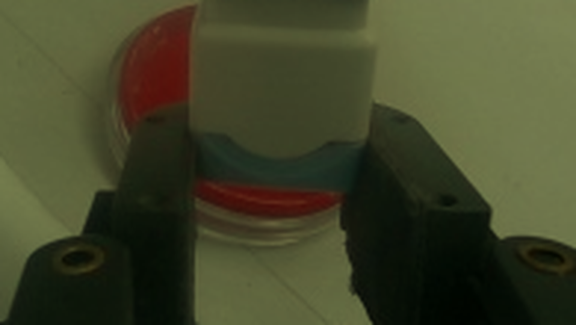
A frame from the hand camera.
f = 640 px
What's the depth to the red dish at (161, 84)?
17.1 cm
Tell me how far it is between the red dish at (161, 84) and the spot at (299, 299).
6.7 cm
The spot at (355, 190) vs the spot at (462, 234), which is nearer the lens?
the spot at (462, 234)
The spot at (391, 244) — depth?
8.4 cm
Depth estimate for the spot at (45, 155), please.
16.0 cm
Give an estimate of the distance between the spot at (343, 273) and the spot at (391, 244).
9.0 cm
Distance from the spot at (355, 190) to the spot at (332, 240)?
8.0 cm
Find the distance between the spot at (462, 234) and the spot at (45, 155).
11.8 cm
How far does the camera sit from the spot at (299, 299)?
16.2 cm
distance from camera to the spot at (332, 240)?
17.6 cm
